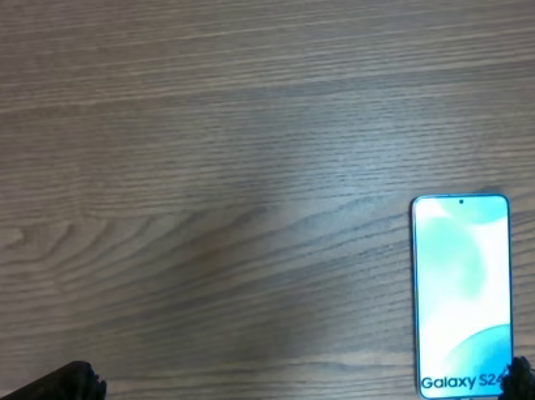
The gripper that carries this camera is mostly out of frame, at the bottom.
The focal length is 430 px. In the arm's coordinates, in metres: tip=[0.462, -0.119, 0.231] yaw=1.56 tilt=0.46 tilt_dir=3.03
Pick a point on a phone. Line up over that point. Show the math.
Phone: pixel (459, 221)
Spot straight below the gripper: (289, 280)
Offset right in the image ≈ 0.130 m
Offset up in the image ≈ 0.046 m
Image right, in the arm's axes = (cos(yaw), sin(yaw)) = (cos(1.56), sin(1.56)) = (0.011, 1.000)
Image up, in the arm's axes = (-sin(yaw), cos(yaw)) = (-1.000, 0.011)
Move = offset right × image right + offset up × image up = 0.130 × (0.011, 1.000) + 0.046 × (-1.000, 0.011) = (-0.045, 0.131) m
Goal = tip + move = (0.462, -0.119) + (-0.045, 0.131) = (0.417, 0.012) m
Length of the move = √((-0.045)² + 0.131²) = 0.139 m
Lined up before moving (within 0.02 m)? 0.139 ≥ 0.02, so no
